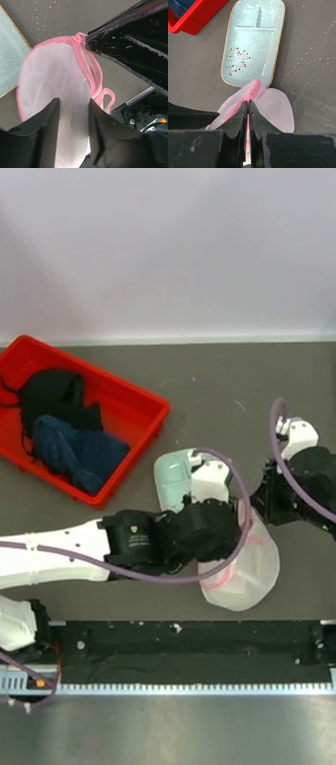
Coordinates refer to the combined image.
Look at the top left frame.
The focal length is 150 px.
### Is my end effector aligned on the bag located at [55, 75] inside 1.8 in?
Yes.

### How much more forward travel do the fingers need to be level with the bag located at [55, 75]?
19 mm in the pointing direction.

